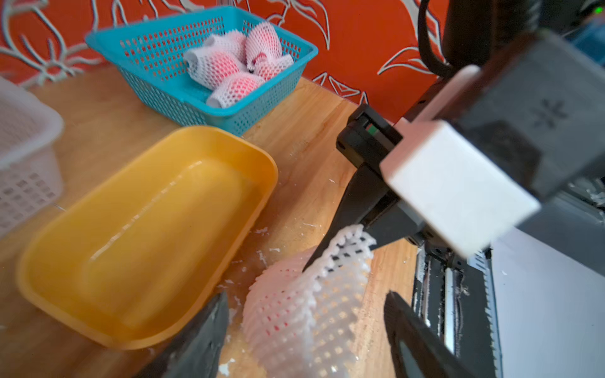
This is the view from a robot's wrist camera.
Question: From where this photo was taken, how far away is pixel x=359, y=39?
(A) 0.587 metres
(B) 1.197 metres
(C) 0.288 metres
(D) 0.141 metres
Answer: (A) 0.587 metres

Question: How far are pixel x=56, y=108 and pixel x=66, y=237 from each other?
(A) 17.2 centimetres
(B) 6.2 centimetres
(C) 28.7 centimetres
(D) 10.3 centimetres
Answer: (C) 28.7 centimetres

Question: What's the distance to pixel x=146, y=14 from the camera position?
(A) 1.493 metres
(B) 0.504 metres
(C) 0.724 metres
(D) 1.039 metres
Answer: (B) 0.504 metres

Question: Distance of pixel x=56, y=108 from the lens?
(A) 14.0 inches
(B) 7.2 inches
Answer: (A) 14.0 inches

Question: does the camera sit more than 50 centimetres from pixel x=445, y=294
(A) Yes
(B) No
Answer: (B) No

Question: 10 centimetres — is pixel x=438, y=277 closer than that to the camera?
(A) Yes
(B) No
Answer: (B) No

